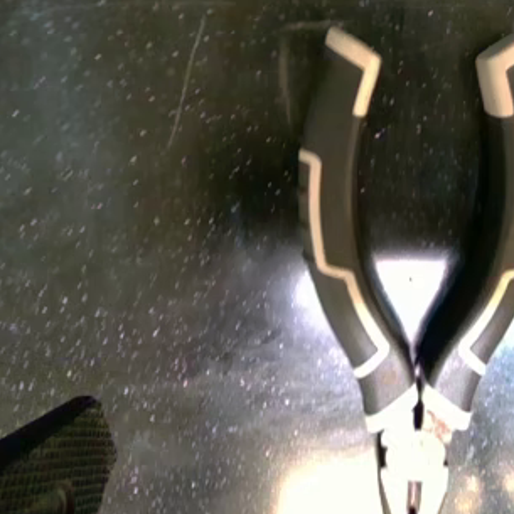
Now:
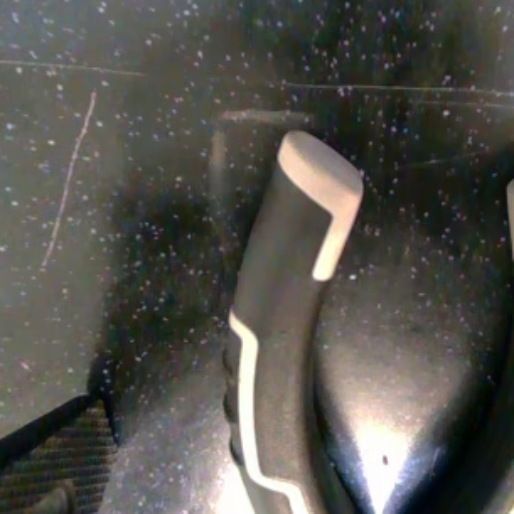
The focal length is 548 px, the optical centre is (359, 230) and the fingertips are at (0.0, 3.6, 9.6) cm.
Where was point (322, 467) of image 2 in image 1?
[367, 271]
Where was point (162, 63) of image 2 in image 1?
out of view
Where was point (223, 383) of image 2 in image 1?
[294, 215]
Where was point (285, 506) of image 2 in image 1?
[344, 289]
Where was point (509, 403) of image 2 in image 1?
[491, 209]
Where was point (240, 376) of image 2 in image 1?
[309, 192]
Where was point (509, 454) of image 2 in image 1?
[494, 244]
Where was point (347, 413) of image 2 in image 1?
[381, 243]
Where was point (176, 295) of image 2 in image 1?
[258, 158]
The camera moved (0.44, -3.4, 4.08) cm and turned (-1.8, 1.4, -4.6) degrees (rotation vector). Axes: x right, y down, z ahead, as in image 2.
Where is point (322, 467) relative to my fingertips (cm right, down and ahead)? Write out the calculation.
In image 1: (367, 271)
Lens distortion: small
With the camera's turn undone = (367, 271) rotated by (1.8, -1.4, 4.6) degrees = (351, 254)
Disparity in y = 254 - 467 = -213 px
Pixels from centre = 254 - 230 = 24 px
Depth = (focal length · move down - pixels from centre · move ahead) / disparity = (548 · (-3.4) - 24 · 4.08) / (-213) = (-1863.2 - 97.92) / (-213) = -1961.12 / (-213) = 9.2 cm
Right of the camera = (x - centre x) · depth / focal length = (322 - 359) · 9.2 / 548 = -0.6 cm
Down from the camera = (y - centre y) · depth / focal length = (467 - 230) · 9.2 / 548 = 4.0 cm
From the fingertips = (right, down, depth) - fingertips = (-0.6, 4.0, 9.2) - (0.0, 3.6, 9.6) = (-0.6, 0.4, -0.4) cm
Is that point where the fingertips would close? yes
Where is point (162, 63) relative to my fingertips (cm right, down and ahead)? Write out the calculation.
In image 1: out of view, so can't triangulate
Depth ≈ 7.7 cm
Right of the camera = (x - centre x) · depth / focal length = (162 - 359) · 7.7 / 548 = -2.8 cm
Down from the camera = (y - centre y) · depth / focal length = (63 - 230) · 7.7 / 548 = -2.3 cm
From the fingertips = (right, down, depth) - fingertips = (-2.8, -2.3, 7.7) - (0.0, 3.6, 9.6) = (-2.8, -5.9, -1.9) cm
Is that point where the fingertips would close? no
